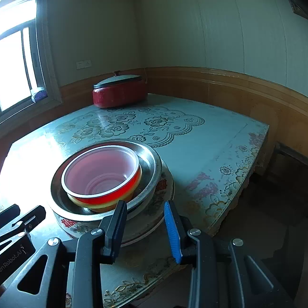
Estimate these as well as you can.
Question: Pixel (174, 76) closer than the table located at (207, 153)?
Answer: no

Question: Which is more close to camera, pixel (174, 131) or the red pot located at (120, 94)?
Answer: pixel (174, 131)

Question: What's nearer the camera in this picture, the steel bowl located at (148, 166) or the yellow bowl located at (101, 205)?
Answer: the yellow bowl

Question: How far do you reckon the floral plate located at (160, 189) is from the red pot located at (120, 94)?
Answer: 63.7 centimetres

Question: Which one is farther, camera-wise: the floral plate located at (160, 189) or pixel (223, 166)?
Answer: pixel (223, 166)

Question: Pixel (128, 267): less than 7 centimetres from camera?
Answer: no

Question: closer one? pixel (107, 251) / pixel (102, 160)
Answer: pixel (107, 251)

Question: Range to pixel (244, 213)?
Answer: 89.8 centimetres

